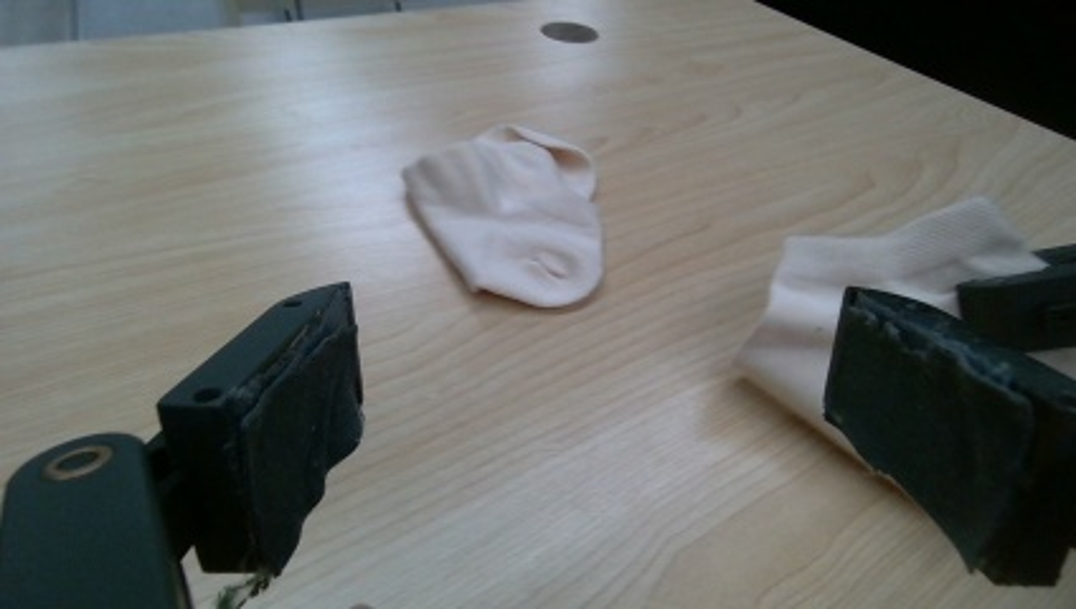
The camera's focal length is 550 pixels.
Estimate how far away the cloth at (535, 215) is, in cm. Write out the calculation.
Real span ~ 8.2 cm
Edge pixels: (427, 226), (598, 209)
Span in the image = sqrt((598 - 427)**2 + (226 - 209)**2) = 172 px
Depth = focal length * real span / span in the image = 550 * 8.2 / 172 = 26.2 cm
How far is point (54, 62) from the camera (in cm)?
34.2
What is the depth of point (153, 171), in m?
0.272
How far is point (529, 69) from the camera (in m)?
0.402
